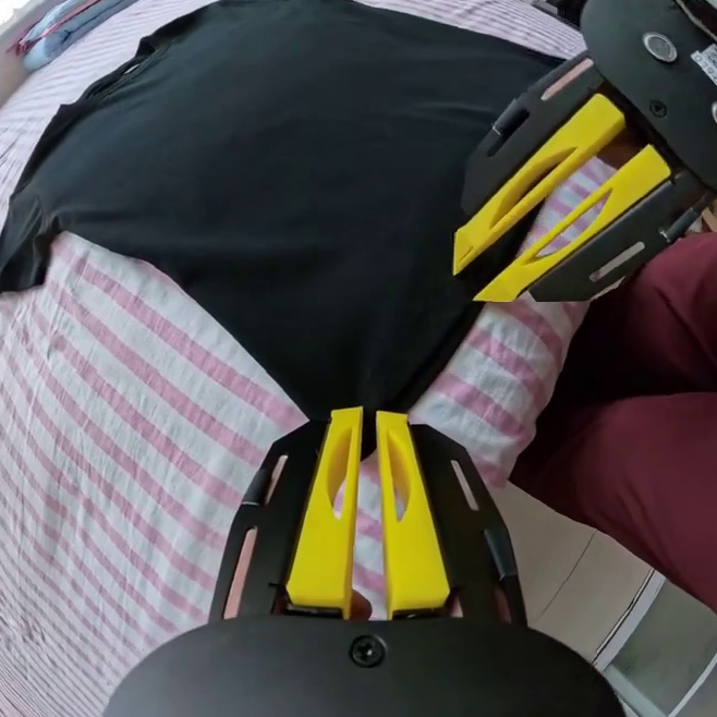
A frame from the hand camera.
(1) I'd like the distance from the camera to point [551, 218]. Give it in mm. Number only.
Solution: 204
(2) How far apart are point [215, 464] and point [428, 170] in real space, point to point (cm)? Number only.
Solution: 26
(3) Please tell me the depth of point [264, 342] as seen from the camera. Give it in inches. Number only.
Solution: 8
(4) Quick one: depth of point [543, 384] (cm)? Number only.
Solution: 20
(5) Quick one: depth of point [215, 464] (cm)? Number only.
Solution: 19
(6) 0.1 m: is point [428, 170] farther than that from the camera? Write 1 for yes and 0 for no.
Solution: 1
